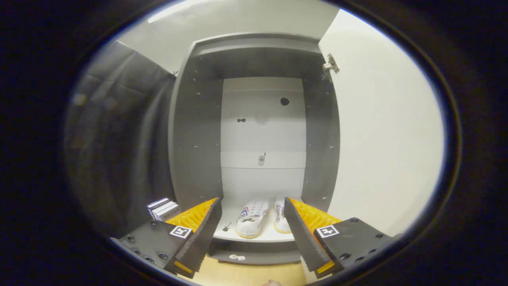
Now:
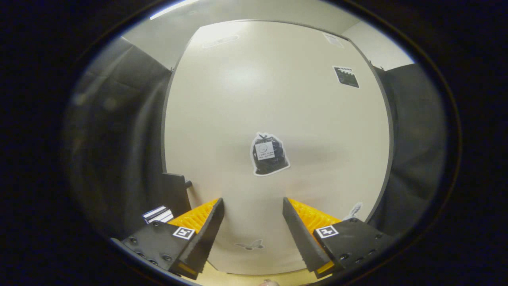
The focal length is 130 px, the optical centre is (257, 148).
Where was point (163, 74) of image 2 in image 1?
[166, 78]
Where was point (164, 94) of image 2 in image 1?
[168, 98]
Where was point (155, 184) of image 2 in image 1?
[159, 179]
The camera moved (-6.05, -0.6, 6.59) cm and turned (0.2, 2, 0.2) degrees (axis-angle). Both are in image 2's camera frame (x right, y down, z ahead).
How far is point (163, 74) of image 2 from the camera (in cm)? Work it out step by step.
Match in image 1: (166, 78)
Lens distortion: too large to triangulate
Depth ≈ 58.1 cm
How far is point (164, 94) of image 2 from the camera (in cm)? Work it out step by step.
Match in image 1: (168, 98)
Lens distortion: too large to triangulate
Depth ≈ 63.8 cm
